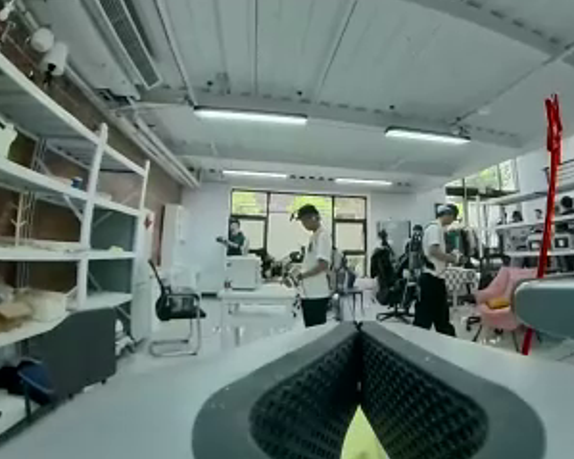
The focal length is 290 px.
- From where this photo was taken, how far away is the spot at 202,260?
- It's roughly 6.47 m from the lens.
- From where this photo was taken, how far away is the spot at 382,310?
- It's roughly 5.12 m from the lens.
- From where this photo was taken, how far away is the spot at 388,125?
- It's roughly 3.71 m from the lens.
